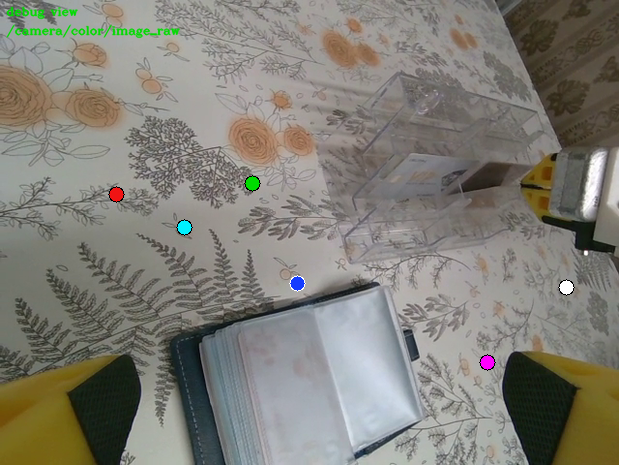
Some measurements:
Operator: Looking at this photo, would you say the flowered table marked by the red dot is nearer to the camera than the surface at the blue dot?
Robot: Yes
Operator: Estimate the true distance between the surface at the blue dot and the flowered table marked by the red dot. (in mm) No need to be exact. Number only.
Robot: 126
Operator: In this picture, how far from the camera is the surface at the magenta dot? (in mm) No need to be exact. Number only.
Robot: 344
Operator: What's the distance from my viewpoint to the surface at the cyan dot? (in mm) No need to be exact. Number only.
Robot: 232
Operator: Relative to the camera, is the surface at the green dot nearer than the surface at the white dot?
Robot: Yes
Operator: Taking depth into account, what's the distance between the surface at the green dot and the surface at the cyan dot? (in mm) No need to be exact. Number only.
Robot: 62
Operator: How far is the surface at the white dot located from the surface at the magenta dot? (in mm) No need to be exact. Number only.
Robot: 219
